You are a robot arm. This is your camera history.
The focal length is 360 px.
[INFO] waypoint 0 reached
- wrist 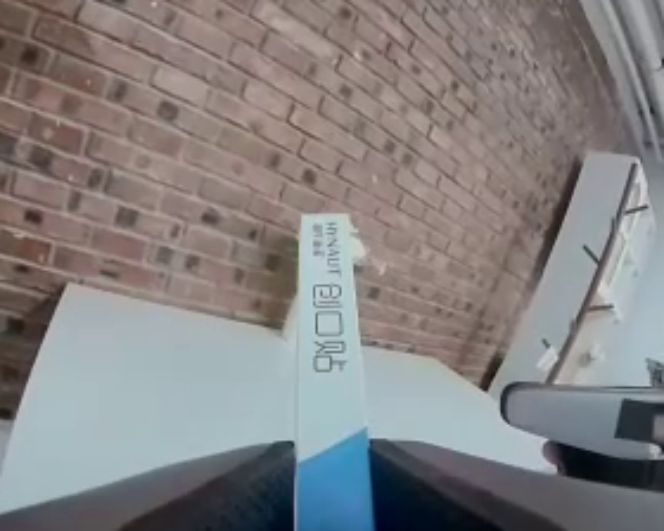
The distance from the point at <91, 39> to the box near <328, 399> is 0.79m.
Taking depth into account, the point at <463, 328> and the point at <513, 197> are 0.59m apart.
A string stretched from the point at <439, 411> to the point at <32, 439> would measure 0.83m.
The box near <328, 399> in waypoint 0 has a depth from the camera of 0.10m.
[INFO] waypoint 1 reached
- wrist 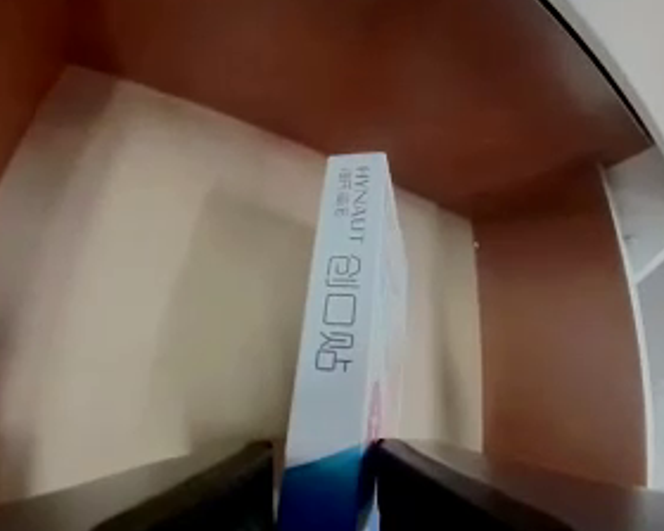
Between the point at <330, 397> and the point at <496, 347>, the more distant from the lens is the point at <496, 347>.
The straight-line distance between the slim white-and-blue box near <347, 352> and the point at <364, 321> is 0.01m.
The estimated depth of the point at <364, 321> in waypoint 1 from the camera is 0.10m.
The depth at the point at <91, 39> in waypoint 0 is 0.54m.
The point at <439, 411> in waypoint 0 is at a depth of 0.85m.
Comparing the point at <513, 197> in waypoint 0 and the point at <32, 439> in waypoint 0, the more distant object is the point at <513, 197> in waypoint 0.
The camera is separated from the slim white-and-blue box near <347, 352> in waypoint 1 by 0.10m.
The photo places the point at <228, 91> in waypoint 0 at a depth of 0.71m.
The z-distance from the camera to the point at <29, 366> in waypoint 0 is 0.64m.
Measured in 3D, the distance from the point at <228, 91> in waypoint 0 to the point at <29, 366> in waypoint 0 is 0.75m.
